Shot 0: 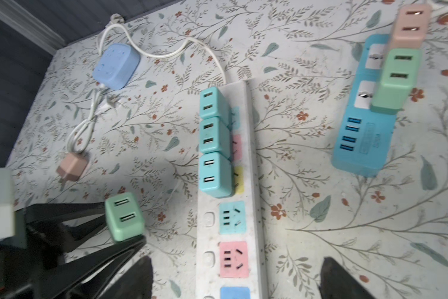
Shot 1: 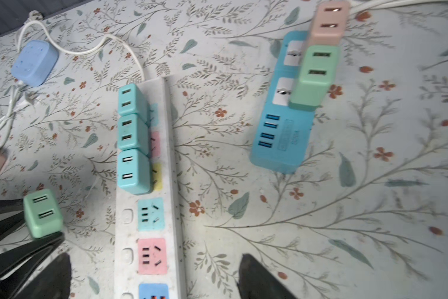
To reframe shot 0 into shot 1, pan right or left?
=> right
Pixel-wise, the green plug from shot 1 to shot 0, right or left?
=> right
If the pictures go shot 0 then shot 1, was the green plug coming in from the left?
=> no
